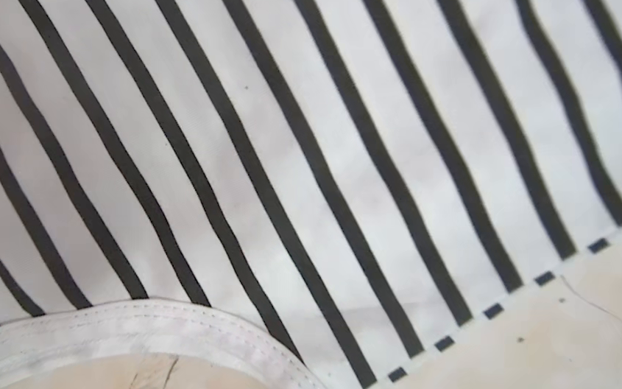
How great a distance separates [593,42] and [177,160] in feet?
0.418

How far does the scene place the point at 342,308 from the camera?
0.173 m

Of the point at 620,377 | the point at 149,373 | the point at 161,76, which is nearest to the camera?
the point at 161,76

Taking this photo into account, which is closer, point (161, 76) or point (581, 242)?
point (161, 76)

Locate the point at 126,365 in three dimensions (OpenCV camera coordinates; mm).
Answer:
(-65, 55, 166)

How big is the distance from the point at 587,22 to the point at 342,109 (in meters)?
0.073

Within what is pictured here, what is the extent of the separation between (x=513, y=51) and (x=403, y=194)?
1.98 inches

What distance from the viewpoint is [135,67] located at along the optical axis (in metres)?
0.144

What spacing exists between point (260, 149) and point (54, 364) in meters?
0.101

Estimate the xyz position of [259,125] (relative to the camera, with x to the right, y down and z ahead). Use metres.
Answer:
(-0.017, -0.021, 0.154)

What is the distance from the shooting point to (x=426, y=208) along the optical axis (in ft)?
0.553

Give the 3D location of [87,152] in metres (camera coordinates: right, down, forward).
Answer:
(-0.072, -0.013, 0.147)

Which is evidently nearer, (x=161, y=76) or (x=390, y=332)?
(x=161, y=76)

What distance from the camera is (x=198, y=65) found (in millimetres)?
147

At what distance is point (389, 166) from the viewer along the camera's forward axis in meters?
0.164

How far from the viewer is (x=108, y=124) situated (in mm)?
146

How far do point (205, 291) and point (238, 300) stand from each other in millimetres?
11

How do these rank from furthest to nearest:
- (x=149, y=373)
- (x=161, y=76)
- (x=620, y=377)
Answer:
(x=620, y=377)
(x=149, y=373)
(x=161, y=76)

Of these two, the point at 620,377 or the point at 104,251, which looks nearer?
the point at 104,251

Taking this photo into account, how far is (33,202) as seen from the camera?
0.485ft

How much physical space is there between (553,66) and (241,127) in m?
0.094

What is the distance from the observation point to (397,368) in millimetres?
180

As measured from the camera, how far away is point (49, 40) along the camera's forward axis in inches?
5.42
